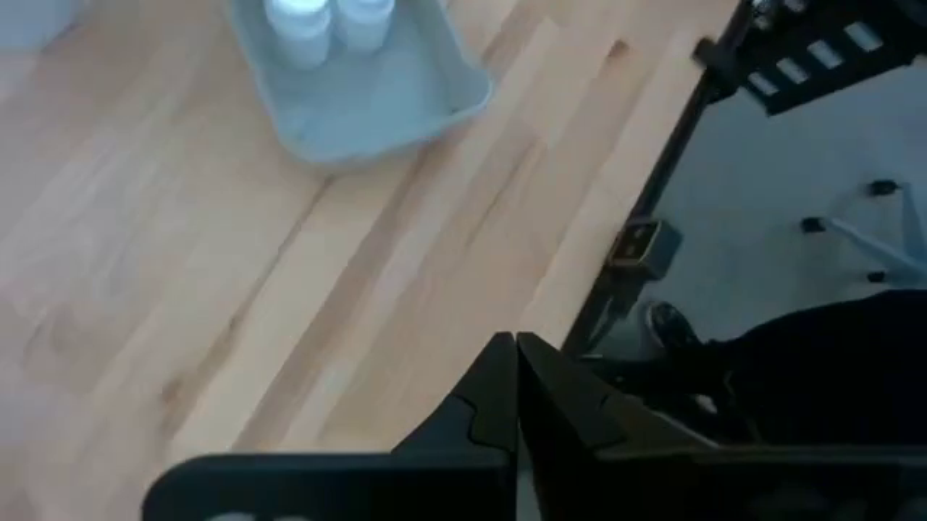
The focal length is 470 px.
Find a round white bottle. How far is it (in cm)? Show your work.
Pixel: (300, 38)
Edges: (277, 34), (330, 34)
Span in pixels = 330 - 277 = 53 px
Real span ≈ 3.4 cm
Distance = focal length * real span / span in pixels = 470 * 3.4 / 53 = 30.2 cm
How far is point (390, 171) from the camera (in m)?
0.378
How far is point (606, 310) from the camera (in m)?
0.410
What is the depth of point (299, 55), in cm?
33.2
